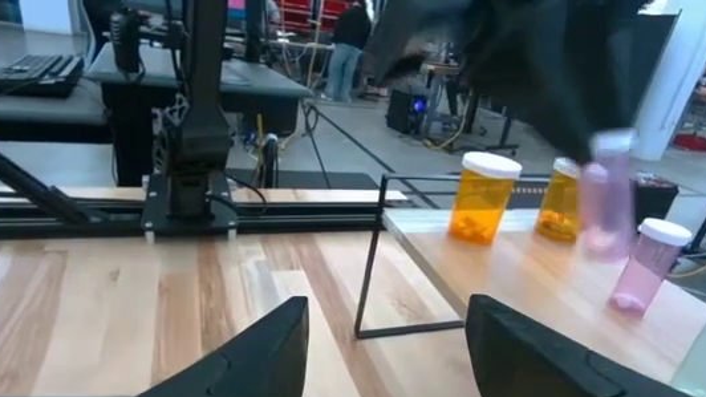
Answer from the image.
The side-to-side move that centers the gripper on the pink bottle at <665, 237> is 0.185 m right.
With the gripper as reference, the white cap at <491, 165> sits to the right.
The distance from the camera to the white cap at <491, 165> is 0.331 m.
Along the gripper's pointing direction, the pink bottle at <665, 237> lies ahead of the fingertips by 0.152 m.
